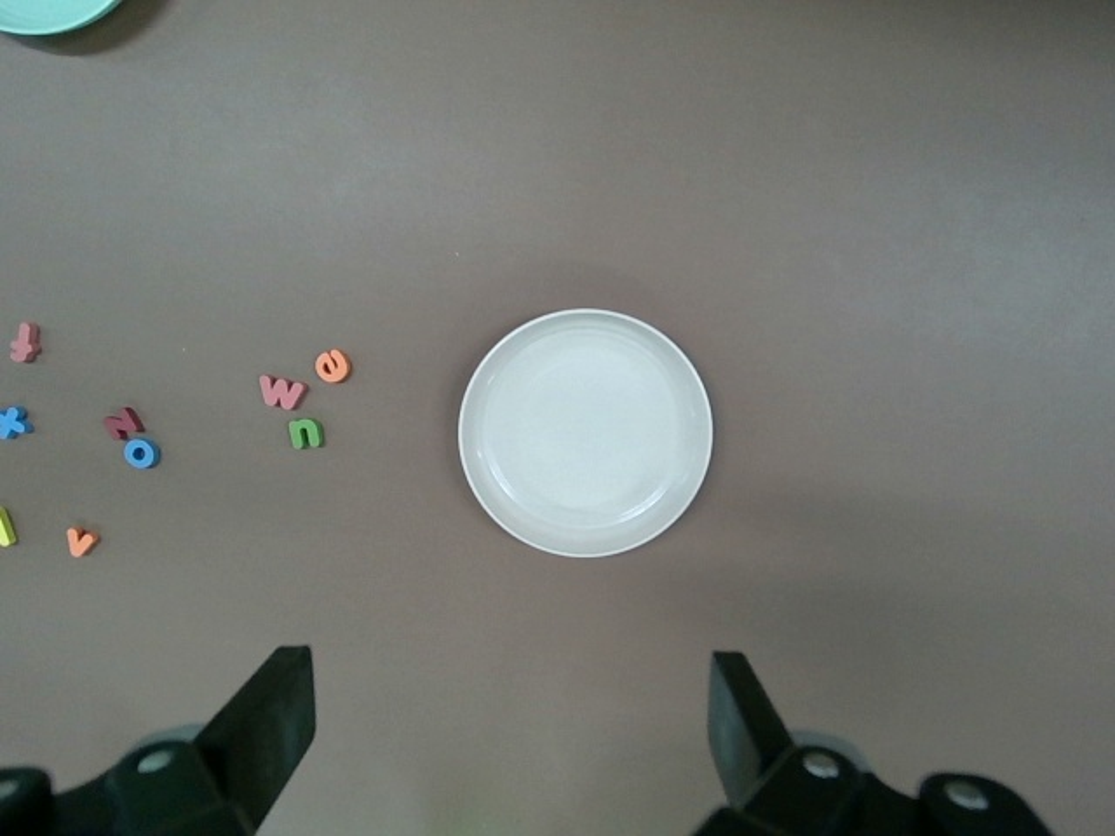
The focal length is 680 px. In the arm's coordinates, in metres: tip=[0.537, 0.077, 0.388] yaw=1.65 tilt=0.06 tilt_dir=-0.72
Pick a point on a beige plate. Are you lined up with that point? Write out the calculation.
Beige plate: pixel (586, 434)
Spot straight below the gripper: (563, 420)
Error right in the image ≈ 0.018 m
Error up in the image ≈ -0.011 m
Image right, in the arm's axes = (cos(yaw), sin(yaw)) = (cos(1.65), sin(1.65)) = (-0.079, 0.997)
Image up, in the arm's axes = (-sin(yaw), cos(yaw)) = (-0.997, -0.079)
Move = error right × image right + error up × image up = 0.018 × (-0.079, 0.997) + (-0.011) × (-0.997, -0.079) = (0.010, 0.019) m
Goal = tip + move = (0.537, 0.077) + (0.010, 0.019) = (0.547, 0.096) m
Distance to move = √(0.010² + 0.019²) = 0.021 m
Lined up (within 0.02 m)? 0.021 ≥ 0.02, so no
